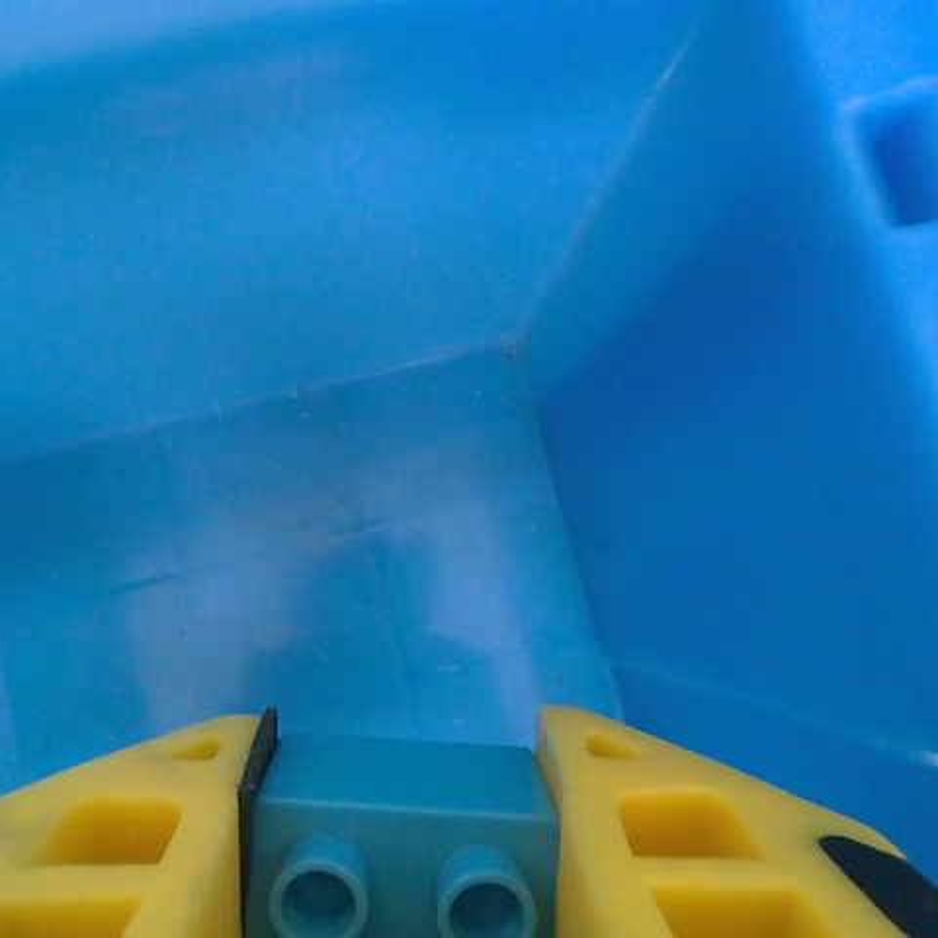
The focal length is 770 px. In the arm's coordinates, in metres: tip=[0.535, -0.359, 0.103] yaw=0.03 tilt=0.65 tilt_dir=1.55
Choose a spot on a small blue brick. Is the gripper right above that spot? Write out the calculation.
Small blue brick: pixel (403, 841)
Going straight down, the gripper lands at: (395, 758)
Error right in the image ~ 0.001 m
Error up in the image ~ -0.005 m
Image right, in the arm's axes = (cos(yaw), sin(yaw)) = (cos(0.03), sin(0.03)) = (1.000, 0.030)
Image up, in the arm's axes = (-sin(yaw), cos(yaw)) = (-0.030, 1.000)
Move = error right * image right + error up * image up = 0.001 * (1.000, 0.030) + (-0.005) * (-0.030, 1.000) = (0.001, -0.005) m
New position = tip + move = (0.535, -0.359) + (0.001, -0.005) = (0.536, -0.364) m
Distance to move = sqrt(0.001**2 + (-0.005)**2) = 0.005 m
Lined up (within 0.02 m)? 0.005 < 0.02, so yes
